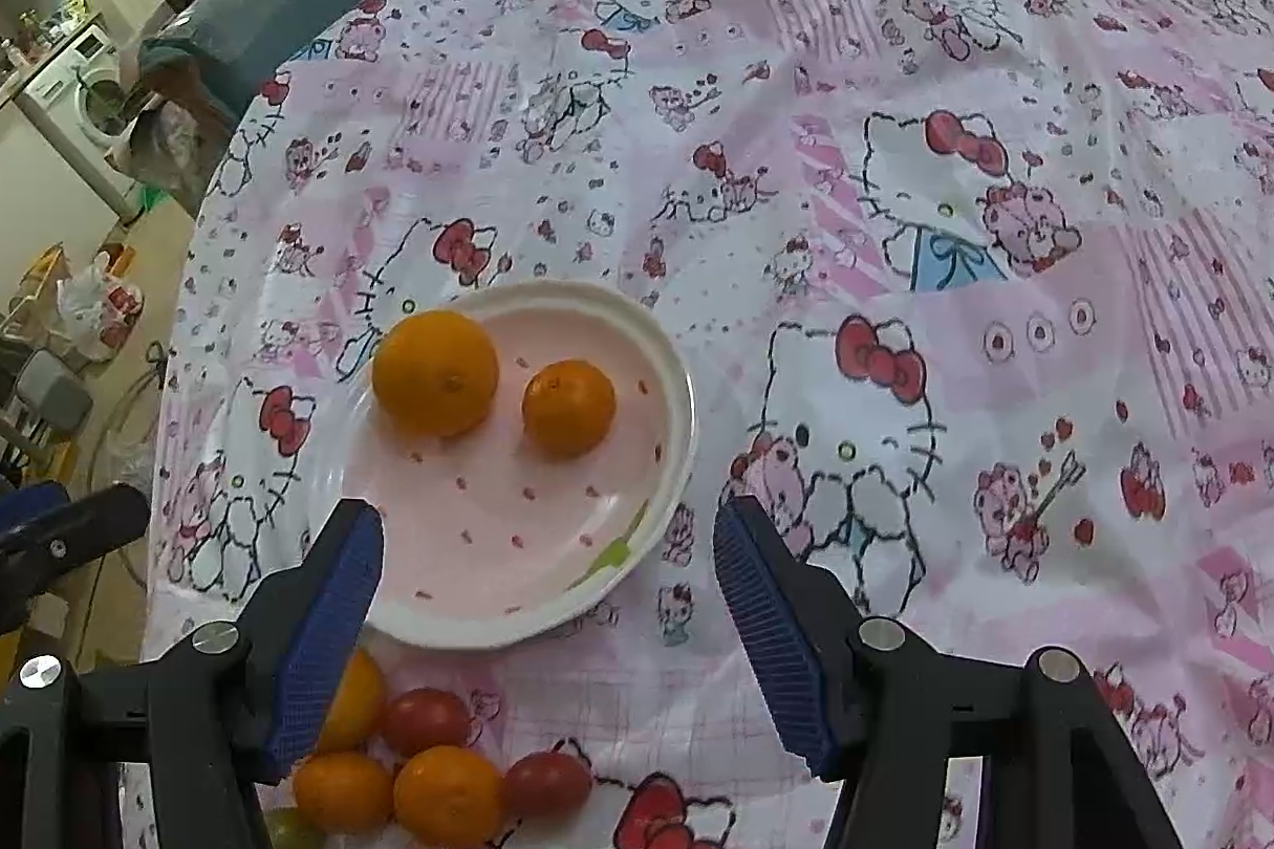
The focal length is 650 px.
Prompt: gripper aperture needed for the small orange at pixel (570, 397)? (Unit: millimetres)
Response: The small orange at pixel (570, 397): about 44 mm.

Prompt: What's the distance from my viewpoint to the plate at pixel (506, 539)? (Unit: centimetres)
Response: About 28.7 cm.

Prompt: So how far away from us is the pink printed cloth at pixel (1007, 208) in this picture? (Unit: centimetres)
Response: About 26.2 cm from the camera.

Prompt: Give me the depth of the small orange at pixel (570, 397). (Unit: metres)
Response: 0.287 m.

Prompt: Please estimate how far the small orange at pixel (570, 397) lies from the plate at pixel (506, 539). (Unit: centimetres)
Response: Looks like 7.2 cm.

